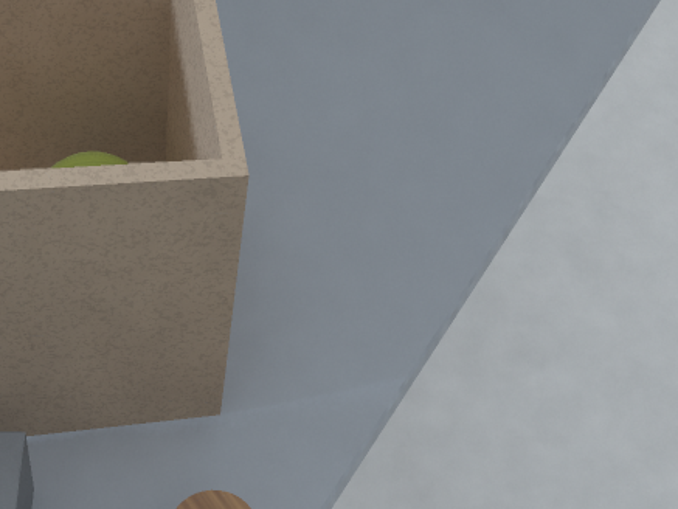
Query: How far is the spot at 86,159 to the spot at 126,185 (cm)?
Result: They're about 20.5 centimetres apart.
Query: How far is the spot at 638,177 to the spot at 117,146 (cm)?
Result: They're about 132.9 centimetres apart.
Query: How far is the spot at 87,359 to the spot at 5,356 (cm)?
Result: They're about 4.1 centimetres apart.
Query: From the camera, how far is the spot at 19,370 (cm)?
Result: That's 63.1 centimetres.
Query: Quick one: the spot at 126,185 nearer the lens than the spot at 87,359? Yes or no?
Result: yes
Query: When you look at this picture and think about how far things are from the camera, which would you say is nearer, the spot at 5,356 or the spot at 638,177?
Result: Closer: the spot at 5,356
